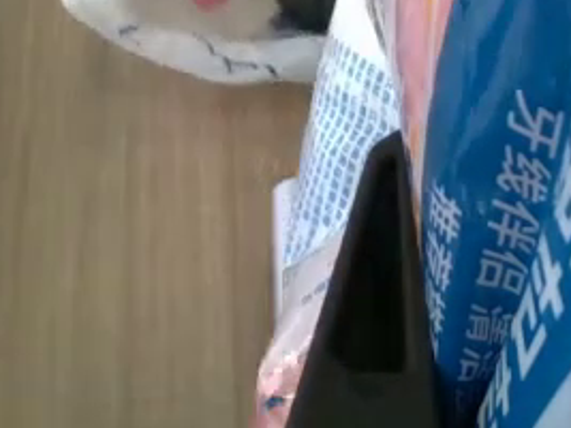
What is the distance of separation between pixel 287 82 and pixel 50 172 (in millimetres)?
128

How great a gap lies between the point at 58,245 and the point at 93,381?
6.9cm

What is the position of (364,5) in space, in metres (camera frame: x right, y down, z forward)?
(0.015, -0.039, 0.129)

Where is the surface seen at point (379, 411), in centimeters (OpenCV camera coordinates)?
(1.0, 2.1, 7.5)

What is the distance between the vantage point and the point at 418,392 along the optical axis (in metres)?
0.076

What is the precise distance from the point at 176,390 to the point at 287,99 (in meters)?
0.159

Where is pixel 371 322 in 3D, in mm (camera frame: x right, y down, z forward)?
(11, 14, 87)

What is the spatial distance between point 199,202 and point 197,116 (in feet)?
0.167

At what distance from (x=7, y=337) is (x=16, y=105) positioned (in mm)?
126

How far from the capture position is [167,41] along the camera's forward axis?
352 mm

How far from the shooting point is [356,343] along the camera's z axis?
85 millimetres

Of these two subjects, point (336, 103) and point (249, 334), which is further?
point (249, 334)

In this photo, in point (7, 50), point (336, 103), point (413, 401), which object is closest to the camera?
point (413, 401)

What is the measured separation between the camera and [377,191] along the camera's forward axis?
0.327 ft

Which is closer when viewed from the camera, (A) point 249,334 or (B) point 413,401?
(B) point 413,401

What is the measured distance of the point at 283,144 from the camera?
0.359m

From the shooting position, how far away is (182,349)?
1.026ft

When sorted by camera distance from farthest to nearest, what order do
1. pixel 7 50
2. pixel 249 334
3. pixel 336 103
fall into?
pixel 7 50
pixel 249 334
pixel 336 103

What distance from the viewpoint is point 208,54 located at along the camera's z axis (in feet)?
1.156

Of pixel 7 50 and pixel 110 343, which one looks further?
pixel 7 50

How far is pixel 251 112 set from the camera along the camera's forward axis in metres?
0.371

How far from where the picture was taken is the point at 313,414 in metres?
0.077

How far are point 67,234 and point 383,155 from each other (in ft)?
0.871
